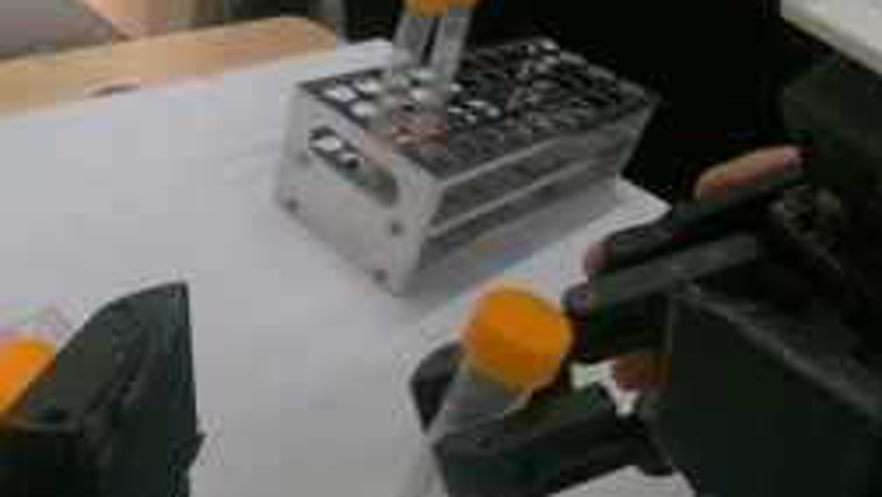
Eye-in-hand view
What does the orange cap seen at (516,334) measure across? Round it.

0.02 m

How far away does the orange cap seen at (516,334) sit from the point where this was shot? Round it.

0.15 m

